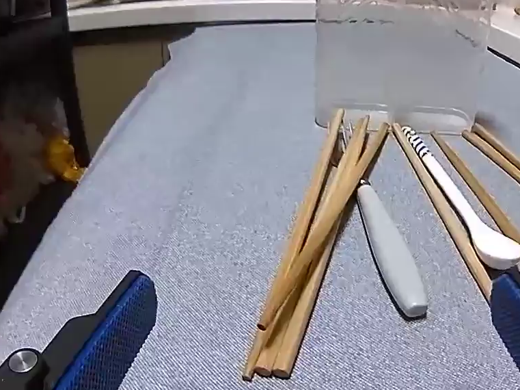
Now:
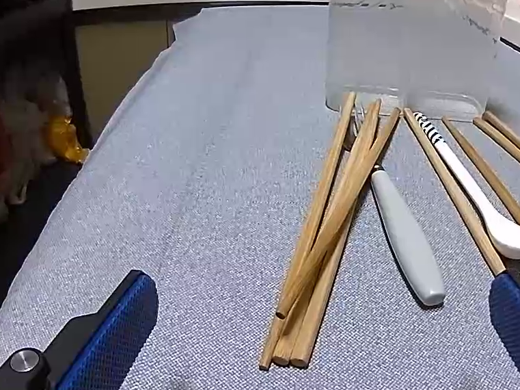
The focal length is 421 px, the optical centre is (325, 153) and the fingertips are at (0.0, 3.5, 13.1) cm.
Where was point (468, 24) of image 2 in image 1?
[456, 37]
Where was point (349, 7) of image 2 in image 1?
[336, 24]
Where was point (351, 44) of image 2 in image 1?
[338, 60]
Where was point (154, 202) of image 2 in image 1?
[145, 219]
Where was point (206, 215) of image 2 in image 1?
[195, 231]
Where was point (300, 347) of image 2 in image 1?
[282, 358]
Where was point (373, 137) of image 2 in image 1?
[360, 153]
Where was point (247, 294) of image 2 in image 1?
[232, 307]
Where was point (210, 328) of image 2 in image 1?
[196, 340]
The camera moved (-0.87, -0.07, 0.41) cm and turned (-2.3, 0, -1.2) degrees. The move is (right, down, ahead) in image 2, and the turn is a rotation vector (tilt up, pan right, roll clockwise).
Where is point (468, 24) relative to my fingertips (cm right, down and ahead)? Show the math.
In image 1: (456, 37)
Lens distortion: too large to triangulate
Depth ≈ 31.7 cm
Right of the camera ≈ 11.6 cm
Down from the camera ≈ -10.4 cm
Offset = (right, down, depth) − fingertips = (11.6, -10.4, 31.7) − (0.0, 3.5, 13.1) = (11.6, -13.9, 18.6) cm
Between the fingers? no
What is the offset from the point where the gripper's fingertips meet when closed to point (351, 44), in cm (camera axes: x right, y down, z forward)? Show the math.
In image 1: (338, 60)
Lens distortion: small
With the camera's turn undone = (338, 60) rotated by (2.3, 0, 1.2) degrees = (340, 42)
Shift in x = 340 − 351 = -11 px
Pixels from centre = 340 − 325 = 15 px
Depth = (focal length × move right − pixels from centre × move ahead) / shift = (421 × (-0.87) − 15 × 0.41) / (-11) = (-366.27 − 6.15) / (-11) = -372.42 / (-11) = 33.9 cm
Right of the camera ≈ 2.2 cm
Down from the camera ≈ -9.0 cm
Offset = (right, down, depth) − fingertips = (2.2, -9.0, 33.9) − (0.0, 3.5, 13.1) = (2.2, -12.5, 20.8) cm
Between the fingers? no
